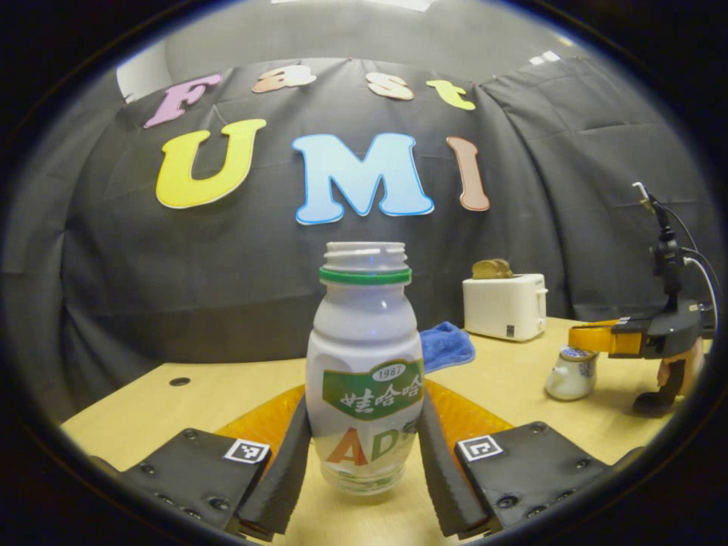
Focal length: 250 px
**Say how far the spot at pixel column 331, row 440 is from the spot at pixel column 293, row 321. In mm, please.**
470

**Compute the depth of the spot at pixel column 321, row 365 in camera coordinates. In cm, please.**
9.0

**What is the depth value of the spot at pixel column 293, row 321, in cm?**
53.3

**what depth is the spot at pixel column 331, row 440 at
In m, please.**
0.089

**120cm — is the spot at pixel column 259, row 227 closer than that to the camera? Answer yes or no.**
yes

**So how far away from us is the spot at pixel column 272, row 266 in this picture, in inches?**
21.0

